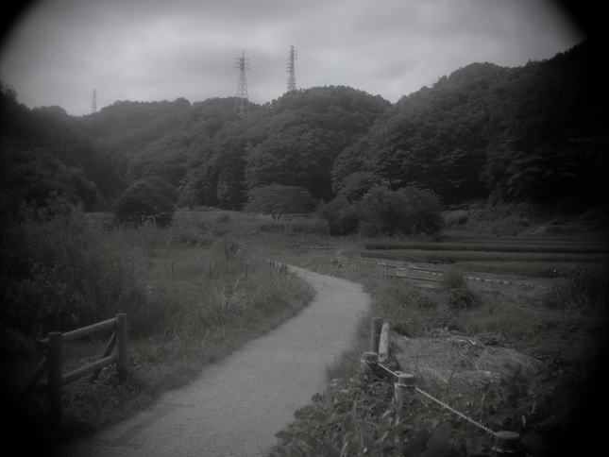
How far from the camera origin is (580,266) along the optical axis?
1534 centimetres

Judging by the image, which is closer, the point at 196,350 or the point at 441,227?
the point at 196,350

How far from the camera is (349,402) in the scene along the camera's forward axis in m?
5.38

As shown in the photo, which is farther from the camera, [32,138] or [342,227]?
[342,227]

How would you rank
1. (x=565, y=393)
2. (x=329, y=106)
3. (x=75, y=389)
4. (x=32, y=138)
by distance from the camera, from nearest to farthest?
1. (x=565, y=393)
2. (x=75, y=389)
3. (x=32, y=138)
4. (x=329, y=106)

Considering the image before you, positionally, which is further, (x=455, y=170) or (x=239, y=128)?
(x=239, y=128)

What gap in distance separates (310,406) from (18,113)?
376 inches

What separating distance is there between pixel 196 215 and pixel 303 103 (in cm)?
2974

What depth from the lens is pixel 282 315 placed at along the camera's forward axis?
1204cm

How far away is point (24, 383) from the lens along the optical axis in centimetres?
561

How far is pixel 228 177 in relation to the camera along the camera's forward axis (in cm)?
6866

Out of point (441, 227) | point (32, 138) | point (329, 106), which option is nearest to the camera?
point (32, 138)

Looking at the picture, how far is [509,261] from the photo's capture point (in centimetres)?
2361

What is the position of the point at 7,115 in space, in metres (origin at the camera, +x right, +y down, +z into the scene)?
(-6.14, -2.33, 10.06)

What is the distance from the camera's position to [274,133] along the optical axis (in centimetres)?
6732

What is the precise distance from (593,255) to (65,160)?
914 inches

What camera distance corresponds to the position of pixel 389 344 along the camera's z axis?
8146 mm

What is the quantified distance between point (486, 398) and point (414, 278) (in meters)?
14.3

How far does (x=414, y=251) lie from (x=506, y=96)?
29527mm

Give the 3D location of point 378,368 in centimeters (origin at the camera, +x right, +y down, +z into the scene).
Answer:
(86, 165, 579)

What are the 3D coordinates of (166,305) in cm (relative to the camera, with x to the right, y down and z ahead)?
(-299, 167, 1063)

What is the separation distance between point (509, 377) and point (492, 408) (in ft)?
2.67

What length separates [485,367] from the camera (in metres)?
7.51
